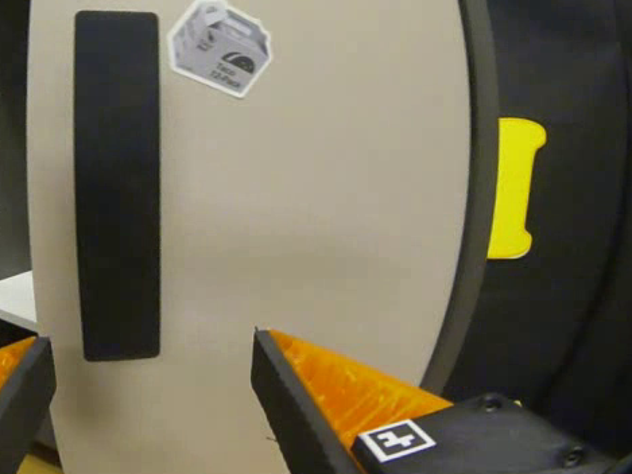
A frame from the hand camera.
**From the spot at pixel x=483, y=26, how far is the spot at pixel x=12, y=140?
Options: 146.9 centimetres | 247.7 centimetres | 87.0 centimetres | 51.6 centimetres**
51.6 centimetres

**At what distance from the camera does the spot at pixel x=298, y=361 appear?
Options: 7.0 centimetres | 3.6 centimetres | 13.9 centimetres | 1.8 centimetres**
13.9 centimetres

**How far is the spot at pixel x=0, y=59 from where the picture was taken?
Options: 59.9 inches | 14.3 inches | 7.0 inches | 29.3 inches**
14.3 inches

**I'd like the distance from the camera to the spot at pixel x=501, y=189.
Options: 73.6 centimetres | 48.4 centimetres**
73.6 centimetres

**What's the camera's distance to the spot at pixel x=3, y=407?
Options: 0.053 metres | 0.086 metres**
0.086 metres

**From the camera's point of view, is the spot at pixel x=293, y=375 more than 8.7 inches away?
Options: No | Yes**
No

